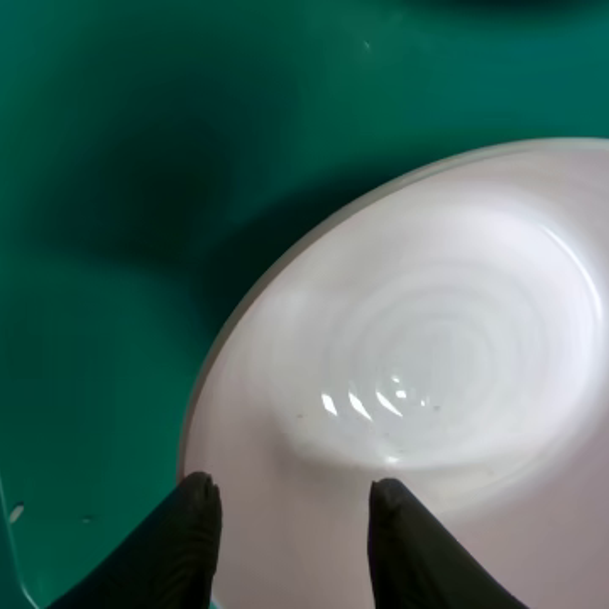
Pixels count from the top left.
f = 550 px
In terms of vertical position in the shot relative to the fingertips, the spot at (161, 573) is further down.
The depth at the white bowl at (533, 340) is 14.1 centimeters.
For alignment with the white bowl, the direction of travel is right.
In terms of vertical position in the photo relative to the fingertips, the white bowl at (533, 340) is further up.
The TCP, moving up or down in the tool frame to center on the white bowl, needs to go 0.2 centimeters up.
